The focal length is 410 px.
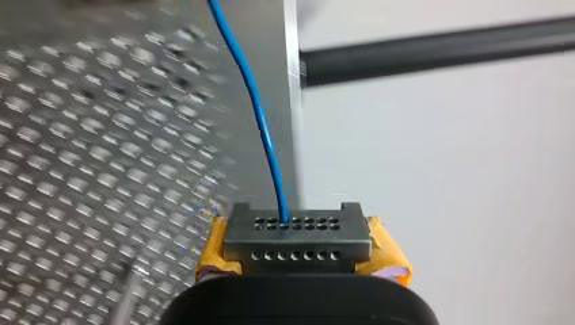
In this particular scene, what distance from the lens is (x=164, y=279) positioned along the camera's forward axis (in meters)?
0.322

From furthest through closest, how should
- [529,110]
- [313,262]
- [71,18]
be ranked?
1. [529,110]
2. [71,18]
3. [313,262]

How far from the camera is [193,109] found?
10.63 inches

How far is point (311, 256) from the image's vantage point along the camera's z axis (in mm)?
112

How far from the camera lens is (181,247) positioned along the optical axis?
312 mm

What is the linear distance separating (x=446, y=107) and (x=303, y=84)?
0.134 m

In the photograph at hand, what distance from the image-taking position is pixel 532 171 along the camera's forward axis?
0.389 m

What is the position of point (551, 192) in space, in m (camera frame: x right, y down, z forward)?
(0.257, 0.019, 0.403)

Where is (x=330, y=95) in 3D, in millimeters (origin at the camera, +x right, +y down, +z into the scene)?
(33, -63, 328)

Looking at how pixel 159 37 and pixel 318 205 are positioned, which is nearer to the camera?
pixel 159 37

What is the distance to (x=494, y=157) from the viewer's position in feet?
1.235

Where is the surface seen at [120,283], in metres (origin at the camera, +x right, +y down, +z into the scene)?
(-0.132, 0.085, 0.319)

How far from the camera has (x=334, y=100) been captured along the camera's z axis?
0.331m

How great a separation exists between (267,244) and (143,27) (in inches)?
7.54

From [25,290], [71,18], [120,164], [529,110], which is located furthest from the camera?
[529,110]

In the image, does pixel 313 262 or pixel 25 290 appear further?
pixel 25 290

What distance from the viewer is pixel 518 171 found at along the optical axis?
386 millimetres

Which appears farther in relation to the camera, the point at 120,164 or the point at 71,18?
the point at 120,164

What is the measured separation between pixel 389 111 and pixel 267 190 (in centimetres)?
12.6

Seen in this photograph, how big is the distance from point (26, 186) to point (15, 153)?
0.93 inches

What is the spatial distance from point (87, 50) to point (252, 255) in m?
0.201

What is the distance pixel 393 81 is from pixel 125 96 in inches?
7.99

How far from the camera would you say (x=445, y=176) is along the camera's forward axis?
37.7 centimetres
